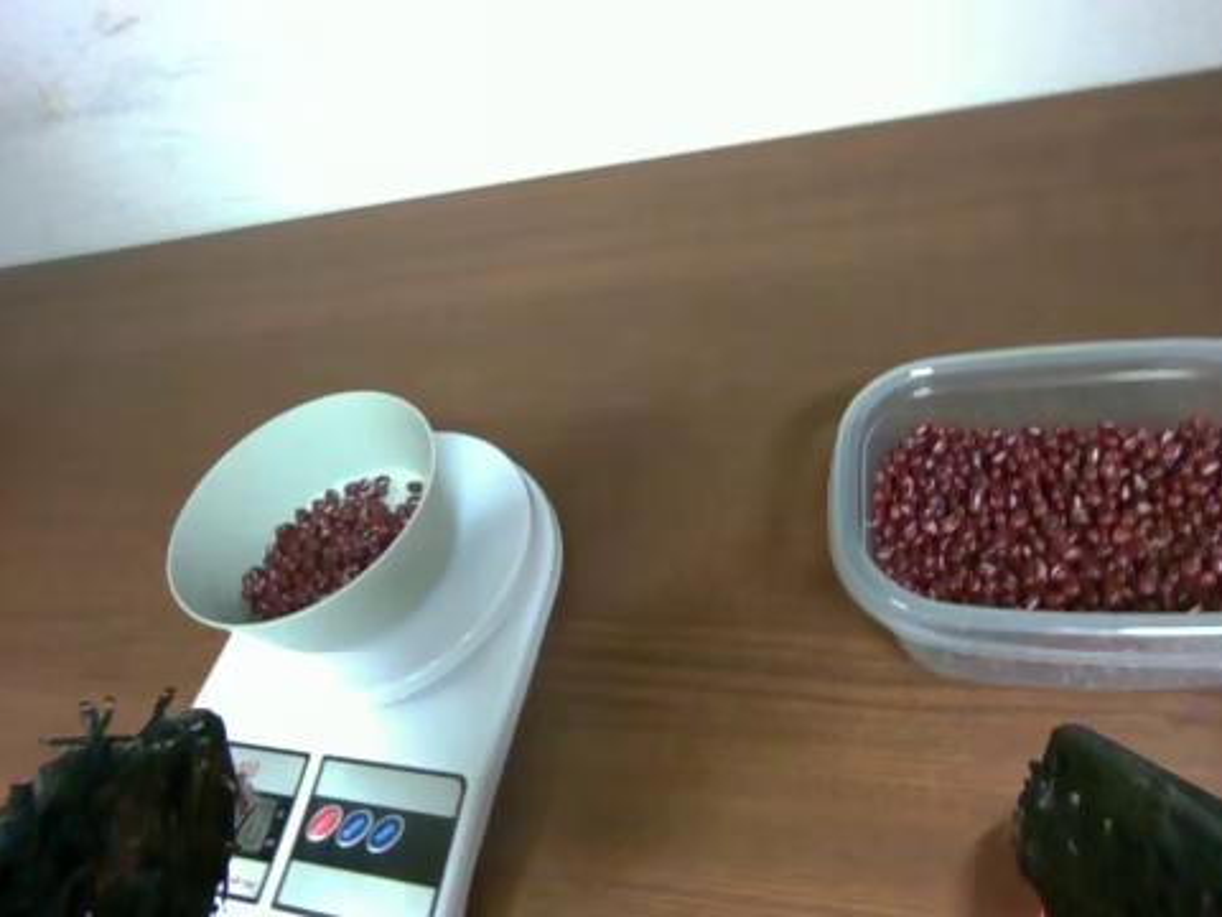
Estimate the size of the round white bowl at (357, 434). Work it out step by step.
Physical size ≈ 12.0 cm
Edges: (176, 522), (449, 522)
Apparent size = 449 − 176 = 273 px
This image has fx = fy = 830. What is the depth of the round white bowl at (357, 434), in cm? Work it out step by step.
Depth = focal length × physical size / apparent size = 830 × 12.0 / 273 = 36.5 cm
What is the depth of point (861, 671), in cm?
32.0
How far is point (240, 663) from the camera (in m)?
0.372
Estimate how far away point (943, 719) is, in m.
0.299
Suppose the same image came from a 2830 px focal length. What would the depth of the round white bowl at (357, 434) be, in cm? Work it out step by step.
Depth = focal length × physical size / apparent size = 2830 × 12.0 / 273 = 124.4 cm
